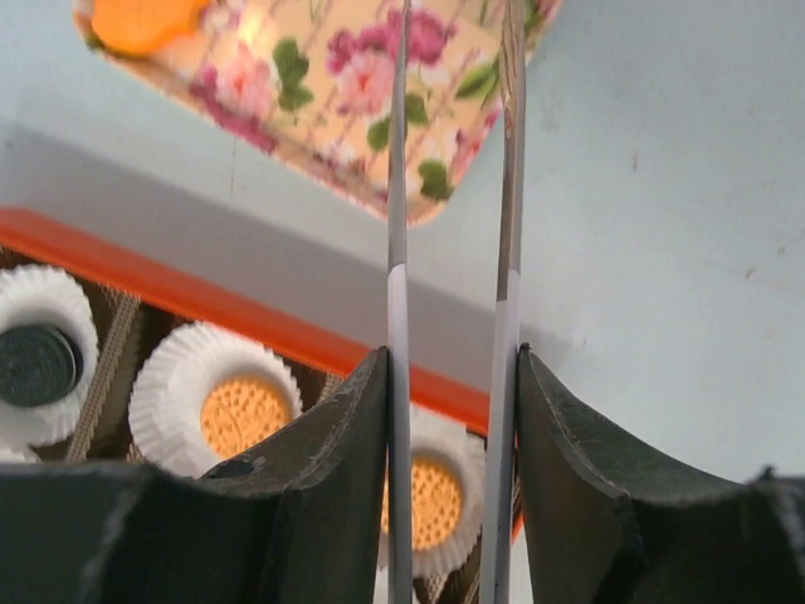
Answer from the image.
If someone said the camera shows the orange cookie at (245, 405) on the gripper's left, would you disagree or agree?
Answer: agree
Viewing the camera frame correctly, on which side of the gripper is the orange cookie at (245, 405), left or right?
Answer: left
